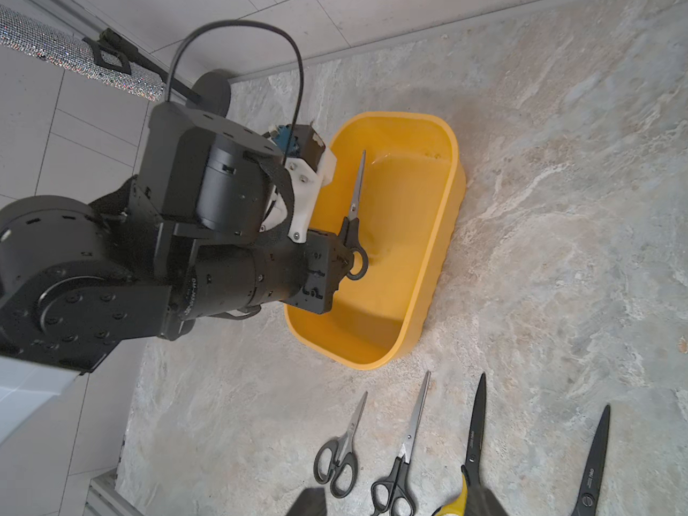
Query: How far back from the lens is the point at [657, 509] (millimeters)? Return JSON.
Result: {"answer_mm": 235}
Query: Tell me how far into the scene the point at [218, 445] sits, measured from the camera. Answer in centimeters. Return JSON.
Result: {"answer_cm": 55.9}
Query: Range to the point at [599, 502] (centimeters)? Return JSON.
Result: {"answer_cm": 25.9}
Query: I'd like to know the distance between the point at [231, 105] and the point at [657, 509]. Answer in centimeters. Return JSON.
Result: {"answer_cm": 79.1}
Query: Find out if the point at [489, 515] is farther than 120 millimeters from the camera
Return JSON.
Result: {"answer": false}
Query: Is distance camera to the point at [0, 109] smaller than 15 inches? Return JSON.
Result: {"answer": false}
